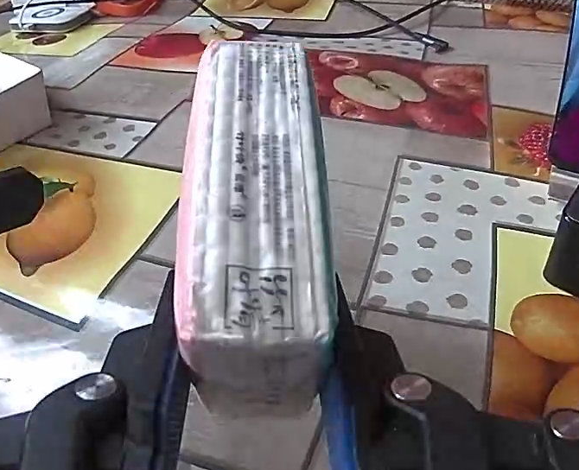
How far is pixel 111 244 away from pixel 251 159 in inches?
6.83

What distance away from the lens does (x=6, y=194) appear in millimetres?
139

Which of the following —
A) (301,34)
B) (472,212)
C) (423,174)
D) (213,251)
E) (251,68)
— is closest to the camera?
(213,251)

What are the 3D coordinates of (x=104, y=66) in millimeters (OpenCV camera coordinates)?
(-162, -144, 431)

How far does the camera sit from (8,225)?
141 mm

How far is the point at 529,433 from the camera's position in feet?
0.252

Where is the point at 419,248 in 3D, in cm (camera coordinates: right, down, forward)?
(6.1, 0.7, 24.6)

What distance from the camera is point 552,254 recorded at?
21.9 cm

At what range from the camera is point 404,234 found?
254 millimetres

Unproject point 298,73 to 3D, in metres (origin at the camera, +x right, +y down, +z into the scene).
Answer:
(0.002, -0.034, 0.110)

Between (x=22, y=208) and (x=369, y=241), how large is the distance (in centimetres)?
15.8

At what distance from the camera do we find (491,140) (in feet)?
1.047

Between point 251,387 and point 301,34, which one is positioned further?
point 301,34

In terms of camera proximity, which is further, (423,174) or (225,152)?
(423,174)

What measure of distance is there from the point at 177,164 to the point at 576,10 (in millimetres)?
246

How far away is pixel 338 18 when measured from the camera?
49.9cm

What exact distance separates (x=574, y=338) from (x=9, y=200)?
0.215 meters

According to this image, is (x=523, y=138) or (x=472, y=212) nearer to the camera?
(x=472, y=212)

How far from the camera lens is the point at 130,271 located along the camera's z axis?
23.6cm

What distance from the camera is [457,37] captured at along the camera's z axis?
452 mm

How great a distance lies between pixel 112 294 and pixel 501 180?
21.4 centimetres

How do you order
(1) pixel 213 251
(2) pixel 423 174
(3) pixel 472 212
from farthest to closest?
(2) pixel 423 174, (3) pixel 472 212, (1) pixel 213 251

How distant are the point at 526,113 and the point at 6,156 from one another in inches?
14.08
